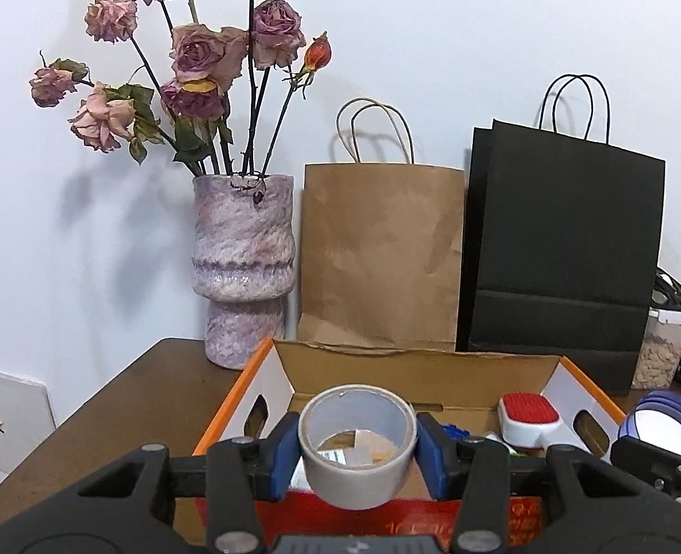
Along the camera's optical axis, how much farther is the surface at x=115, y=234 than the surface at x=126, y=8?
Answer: 24.1 cm
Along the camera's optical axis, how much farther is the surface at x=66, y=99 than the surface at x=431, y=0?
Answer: 7.4 cm
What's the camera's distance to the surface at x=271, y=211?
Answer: 46.8 cm
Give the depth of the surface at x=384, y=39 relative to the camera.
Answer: 50.9 cm
